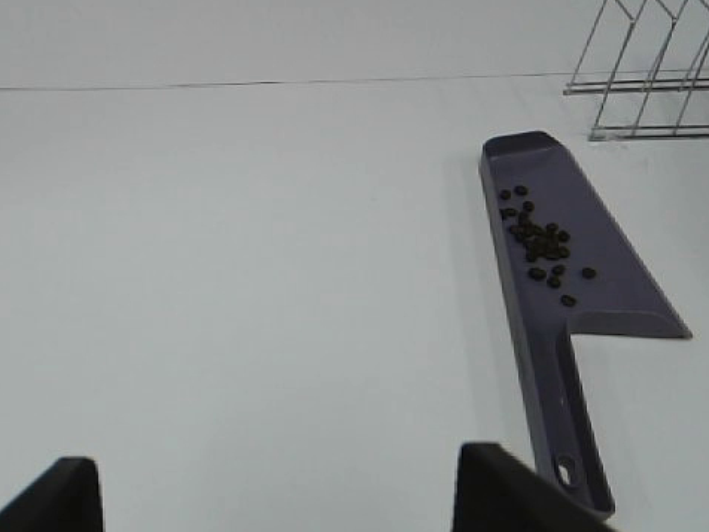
The side offset from the fingertips to the dustpan @ <602, 289> works out to 0.216 m right.
